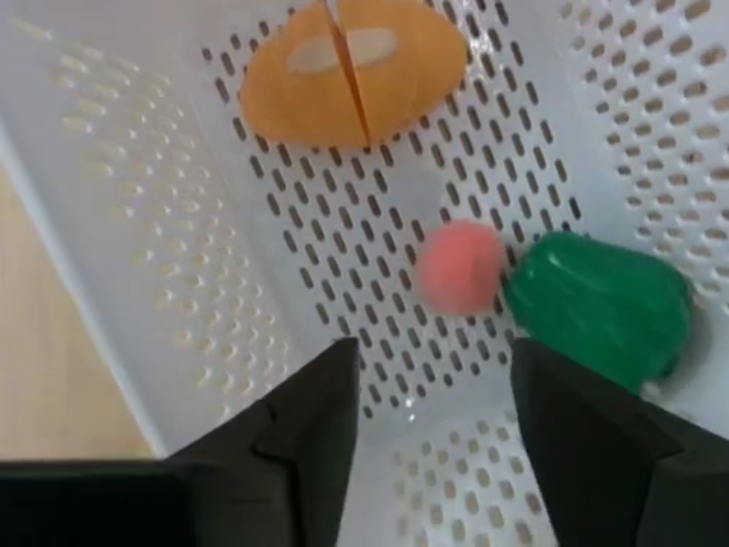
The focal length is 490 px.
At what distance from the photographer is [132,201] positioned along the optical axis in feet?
0.419

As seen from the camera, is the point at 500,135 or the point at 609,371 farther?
the point at 500,135

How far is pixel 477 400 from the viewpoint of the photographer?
7.24 inches

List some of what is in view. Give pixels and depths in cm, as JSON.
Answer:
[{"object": "small pink ball", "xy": [460, 266], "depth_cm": 15.4}]

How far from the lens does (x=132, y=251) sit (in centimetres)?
12.0

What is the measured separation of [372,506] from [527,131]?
0.510 ft

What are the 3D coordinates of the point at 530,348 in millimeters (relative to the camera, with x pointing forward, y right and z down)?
(97, 34, 15)

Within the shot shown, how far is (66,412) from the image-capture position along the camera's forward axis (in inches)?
7.90

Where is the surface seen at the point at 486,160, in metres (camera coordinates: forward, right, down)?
(0.176, 0.044, -0.041)

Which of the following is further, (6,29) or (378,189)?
(378,189)

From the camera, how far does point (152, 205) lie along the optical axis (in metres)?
0.136

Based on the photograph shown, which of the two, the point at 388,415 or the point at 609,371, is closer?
the point at 609,371

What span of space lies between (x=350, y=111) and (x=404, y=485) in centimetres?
14.1

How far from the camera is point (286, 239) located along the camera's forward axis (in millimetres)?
183

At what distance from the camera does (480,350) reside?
0.183 meters

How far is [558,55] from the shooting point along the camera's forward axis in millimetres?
164

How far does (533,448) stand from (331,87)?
0.111 m

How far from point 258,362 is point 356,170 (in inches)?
2.96
